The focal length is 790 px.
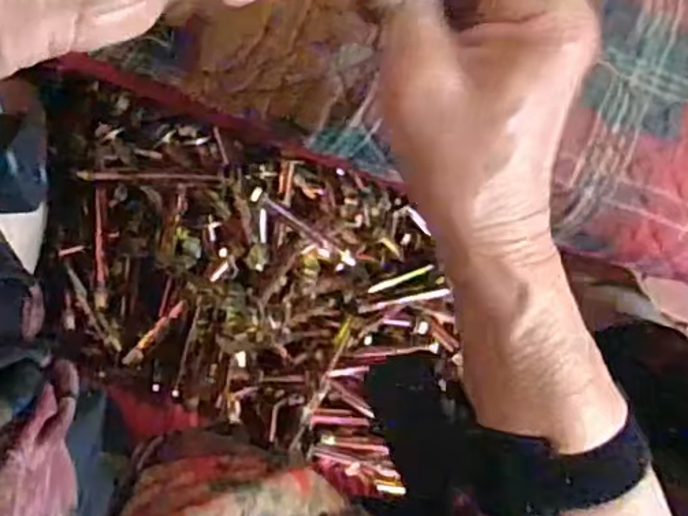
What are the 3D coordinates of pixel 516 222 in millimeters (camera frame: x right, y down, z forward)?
(58, -13, 281)

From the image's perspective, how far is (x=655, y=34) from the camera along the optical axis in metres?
0.381

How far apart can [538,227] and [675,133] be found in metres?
0.144

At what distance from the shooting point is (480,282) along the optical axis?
0.286m

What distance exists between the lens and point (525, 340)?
0.291 metres

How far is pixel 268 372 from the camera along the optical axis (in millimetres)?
661

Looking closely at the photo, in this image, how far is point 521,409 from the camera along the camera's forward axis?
299 mm

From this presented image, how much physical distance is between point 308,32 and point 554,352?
0.545ft

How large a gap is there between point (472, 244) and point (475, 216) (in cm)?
1.1

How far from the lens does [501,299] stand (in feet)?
0.940

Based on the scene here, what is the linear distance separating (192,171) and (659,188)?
29.1 centimetres

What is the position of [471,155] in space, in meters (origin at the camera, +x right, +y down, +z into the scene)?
(0.041, -0.034, 0.265)

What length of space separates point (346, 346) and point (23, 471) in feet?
1.677

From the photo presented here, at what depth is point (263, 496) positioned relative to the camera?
1.044 ft

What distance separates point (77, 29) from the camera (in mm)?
232

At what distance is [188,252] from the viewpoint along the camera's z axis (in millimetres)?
537

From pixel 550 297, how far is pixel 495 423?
0.173ft

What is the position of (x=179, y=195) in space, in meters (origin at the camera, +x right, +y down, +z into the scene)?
(-0.112, -0.043, 0.522)
